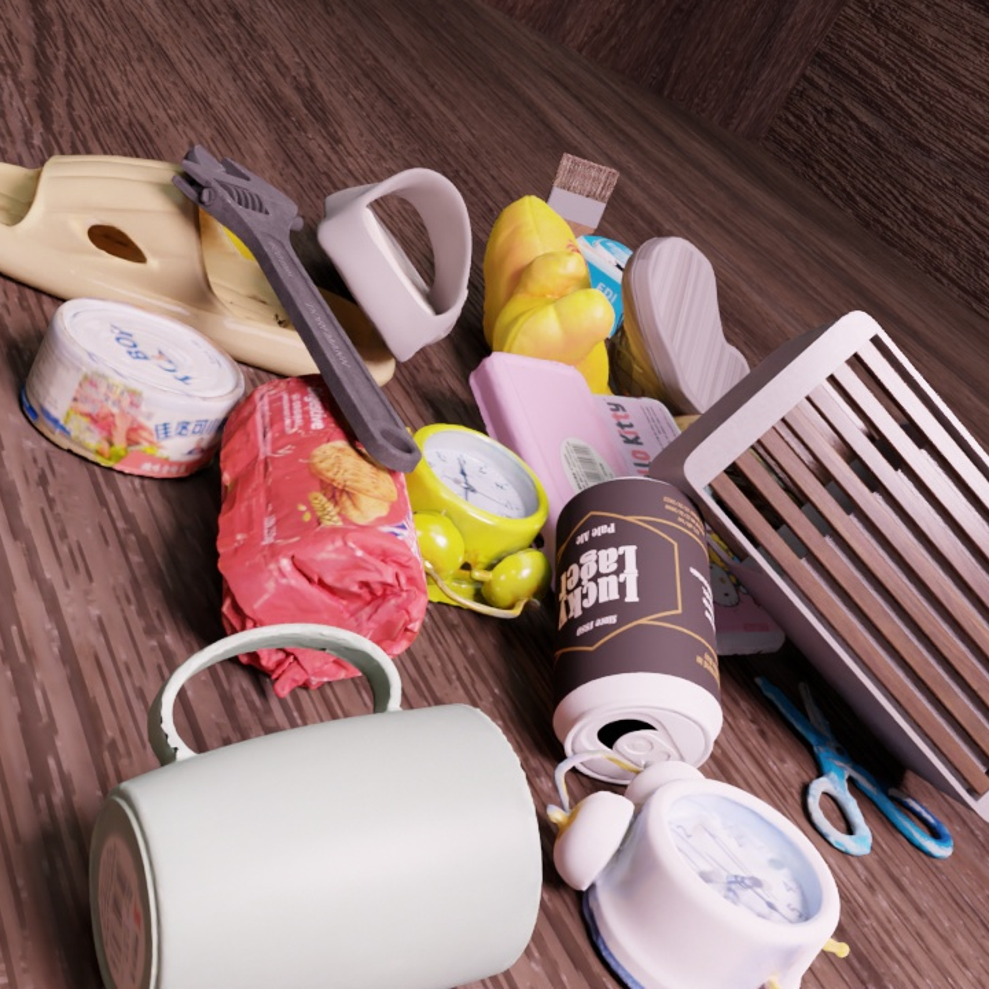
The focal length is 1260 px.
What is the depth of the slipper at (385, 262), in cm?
76.6
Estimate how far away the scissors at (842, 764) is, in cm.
66.3
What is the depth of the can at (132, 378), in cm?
56.1
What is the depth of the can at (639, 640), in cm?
56.2
